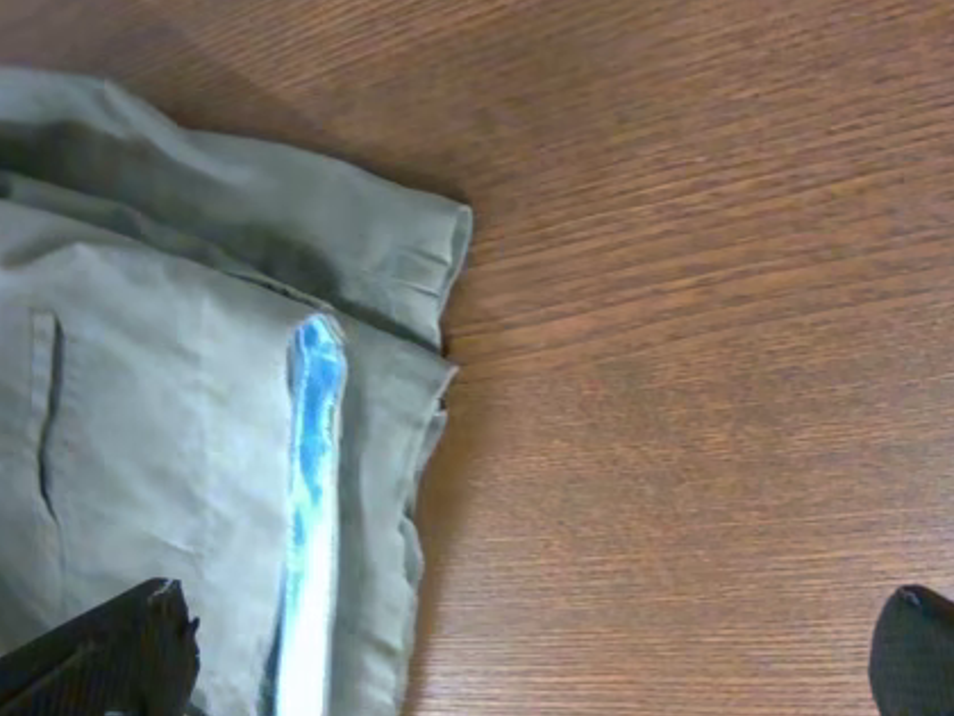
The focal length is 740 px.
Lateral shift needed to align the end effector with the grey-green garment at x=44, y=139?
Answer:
Left: 7.2 inches
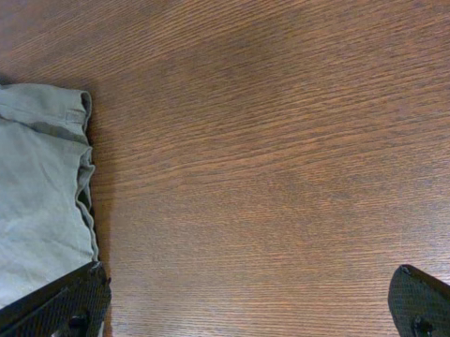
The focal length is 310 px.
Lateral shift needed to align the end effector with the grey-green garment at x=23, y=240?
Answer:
Left: 9.5 inches
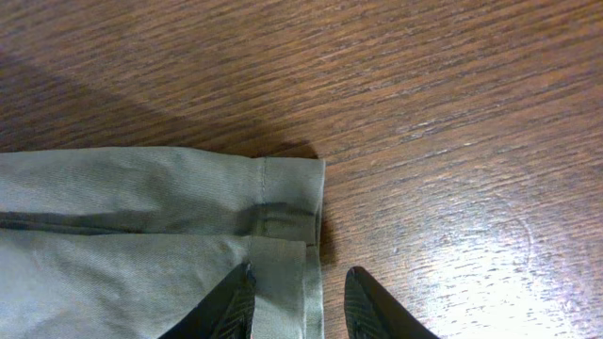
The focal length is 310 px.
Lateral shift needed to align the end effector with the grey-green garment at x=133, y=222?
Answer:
Left: 2.3 inches
